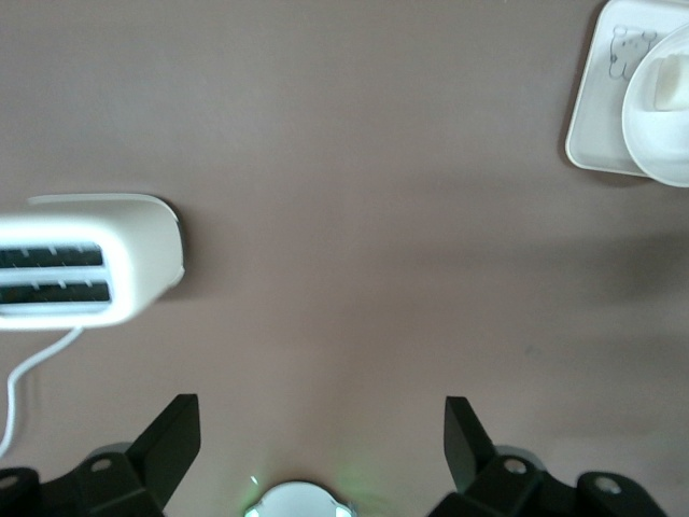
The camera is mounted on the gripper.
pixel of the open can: can't see any open can
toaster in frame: yes
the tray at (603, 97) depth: 0.568 metres
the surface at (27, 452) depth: 0.696 metres
